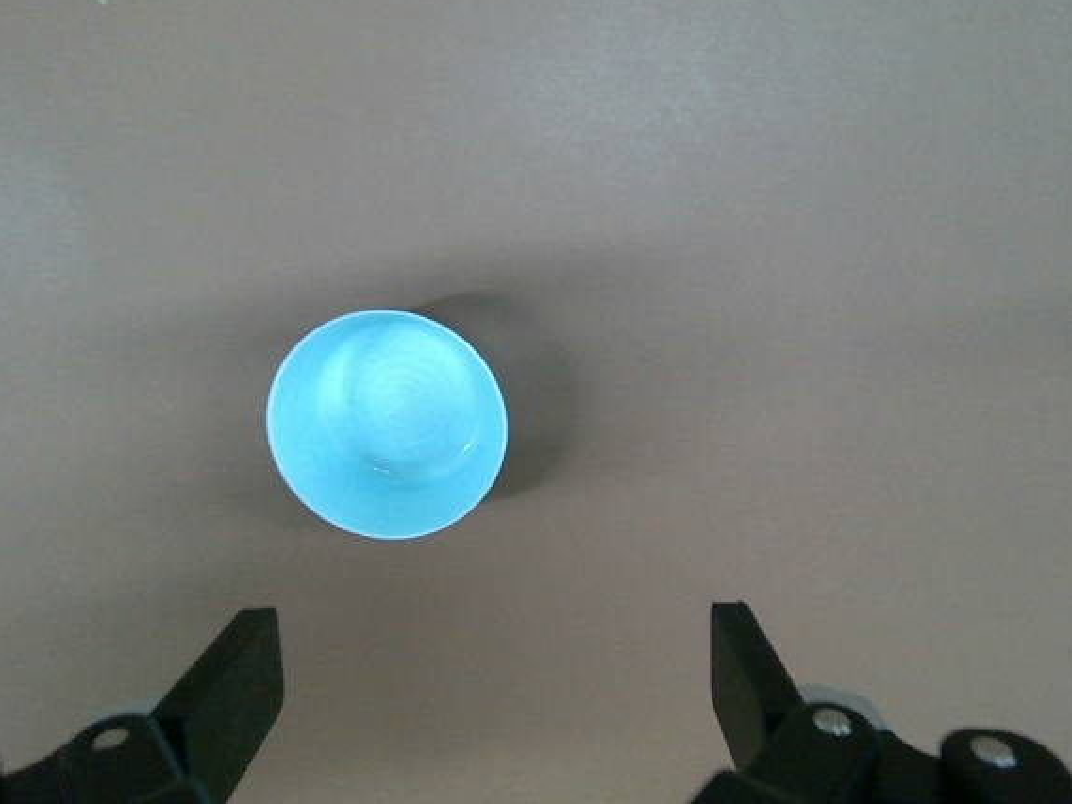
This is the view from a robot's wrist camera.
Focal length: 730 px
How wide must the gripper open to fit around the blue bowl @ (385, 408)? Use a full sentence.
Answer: The estimated width of the blue bowl @ (385, 408) is 12.1 cm.
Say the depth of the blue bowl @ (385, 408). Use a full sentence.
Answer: The estimated depth of the blue bowl @ (385, 408) from the camera is 40.3 cm.
